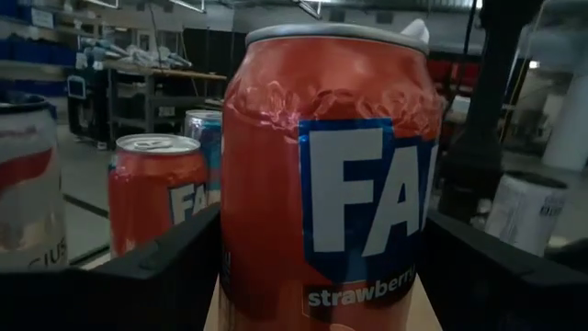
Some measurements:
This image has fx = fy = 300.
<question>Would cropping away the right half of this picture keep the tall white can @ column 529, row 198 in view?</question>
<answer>No</answer>
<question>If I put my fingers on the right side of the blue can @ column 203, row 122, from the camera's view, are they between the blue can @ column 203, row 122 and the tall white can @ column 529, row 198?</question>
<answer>Yes</answer>
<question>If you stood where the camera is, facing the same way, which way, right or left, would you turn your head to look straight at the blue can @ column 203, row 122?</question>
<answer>Left</answer>
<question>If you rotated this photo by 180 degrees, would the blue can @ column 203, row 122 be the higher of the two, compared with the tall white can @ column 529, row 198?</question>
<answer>No</answer>
